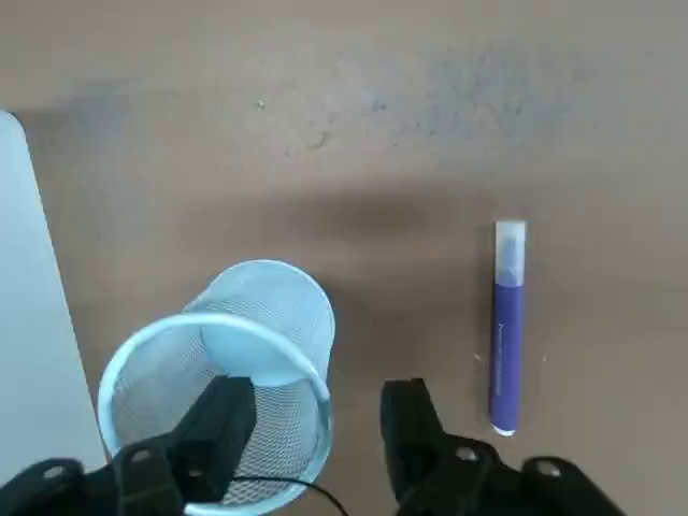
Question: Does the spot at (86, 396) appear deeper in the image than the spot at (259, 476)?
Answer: Yes

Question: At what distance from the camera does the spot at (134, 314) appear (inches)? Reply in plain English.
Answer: The depth is 9.8 in.

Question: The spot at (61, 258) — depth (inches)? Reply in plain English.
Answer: Around 9.5 in.

